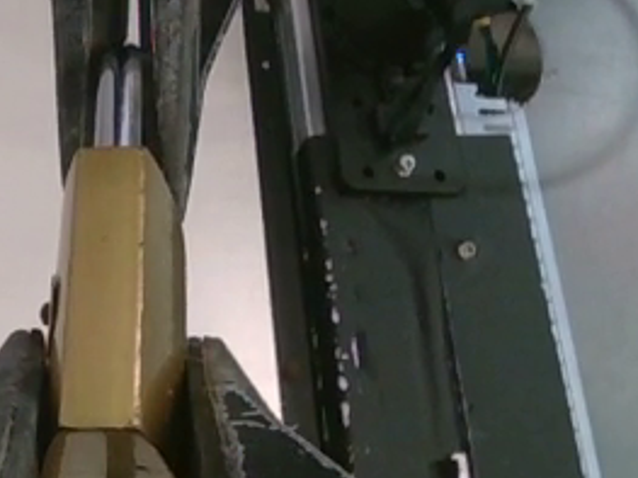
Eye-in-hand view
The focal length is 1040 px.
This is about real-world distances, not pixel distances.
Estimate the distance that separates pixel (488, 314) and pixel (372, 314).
about 6.2 cm
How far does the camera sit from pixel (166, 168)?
about 15.3 cm
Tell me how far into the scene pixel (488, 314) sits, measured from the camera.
about 54.6 cm
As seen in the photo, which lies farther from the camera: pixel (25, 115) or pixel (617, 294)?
pixel (617, 294)
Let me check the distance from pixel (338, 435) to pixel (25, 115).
about 21.6 cm
